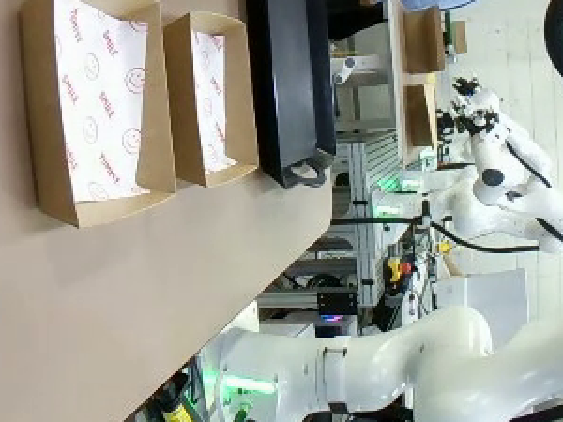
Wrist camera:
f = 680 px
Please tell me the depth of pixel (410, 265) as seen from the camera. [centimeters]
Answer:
approximately 277.3 centimeters
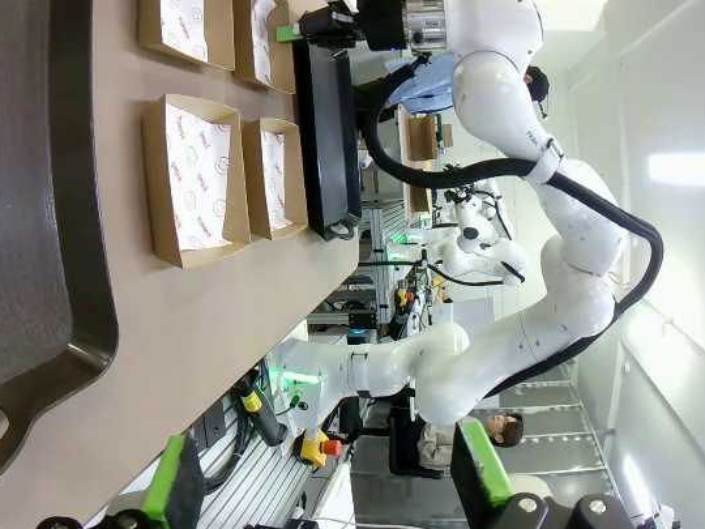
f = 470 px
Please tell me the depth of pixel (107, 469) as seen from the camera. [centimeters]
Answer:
approximately 29.6 centimeters
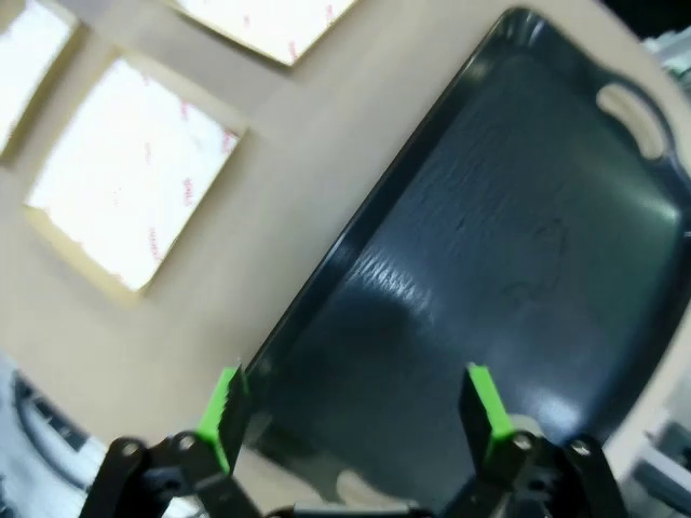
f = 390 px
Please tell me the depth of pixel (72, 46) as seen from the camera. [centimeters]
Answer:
approximately 22.5 centimeters
